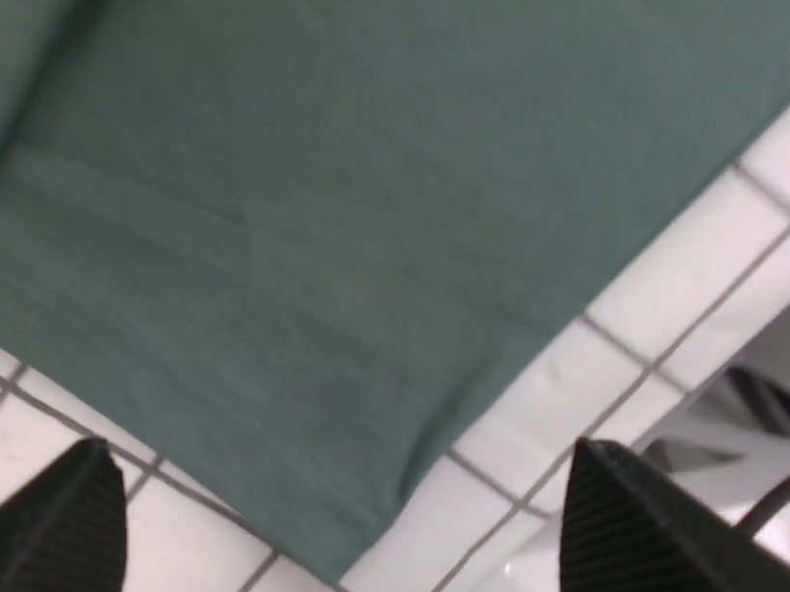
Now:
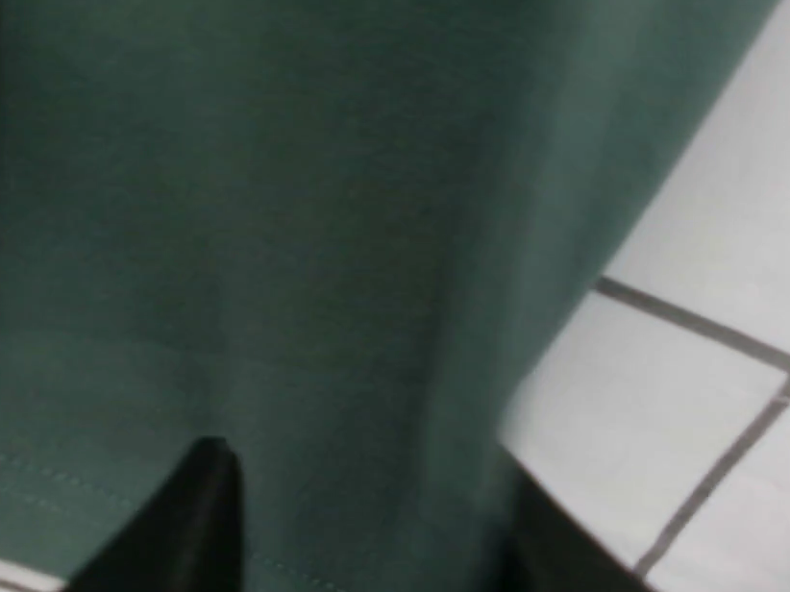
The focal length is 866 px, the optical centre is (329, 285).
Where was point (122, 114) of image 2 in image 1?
[131, 25]
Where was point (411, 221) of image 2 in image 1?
[300, 139]
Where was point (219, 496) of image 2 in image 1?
on the gripper
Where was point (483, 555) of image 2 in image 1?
on the gripper
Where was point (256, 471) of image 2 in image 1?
on the gripper
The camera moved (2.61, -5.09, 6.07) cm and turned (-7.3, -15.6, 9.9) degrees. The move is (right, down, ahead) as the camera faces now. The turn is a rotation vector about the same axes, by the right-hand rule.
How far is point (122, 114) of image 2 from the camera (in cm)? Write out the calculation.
In image 1: (131, 25)
Lens distortion: small
With the camera's turn undone = (131, 25) rotated by (7.3, 15.6, -9.9) degrees = (314, -71)
Shift in x = 314 - 122 = 192 px
Pixels from centre = 314 - 329 = -15 px
Depth = (focal length · move right - pixels from centre · move ahead) / shift = (866 · 2.61 - (-15) · 6.07) / 192 = (2260.26 - (-91.05)) / 192 = 2351.31 / 192 = 12.2 cm
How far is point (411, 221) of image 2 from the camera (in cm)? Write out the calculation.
In image 1: (300, 139)
Lens distortion: small
With the camera's turn undone = (300, 139) rotated by (7.3, 15.6, -9.9) degrees = (505, 4)
Shift in y = 4 - 221 = -217 px
Pixels from centre = 4 - 285 = -281 px
Depth = (focal length · move down - pixels from centre · move ahead) / shift = (866 · (-5.09) - (-281) · 6.07) / (-217) = (-4407.94 - (-1705.67)) / (-217) = -2702.27 / (-217) = 12.5 cm
